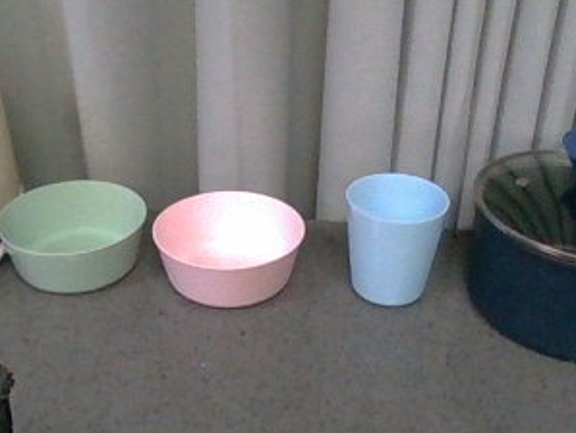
Depth-wise, the point at (93, 70) exceeds the point at (74, 331) by 8.9 centimetres.
The point at (557, 58) is at a depth of 61.0 centimetres.
Comparing the point at (333, 91) and the point at (503, 352), the more distant object is the point at (333, 91).
The z-distance from the camera to the point at (215, 49) is 62.1 centimetres.
In camera coordinates, the point at (2, 147) has a depth of 65.2 centimetres.
The 3D distance between the point at (557, 58) and the point at (74, 331) comes to 42.4 centimetres.
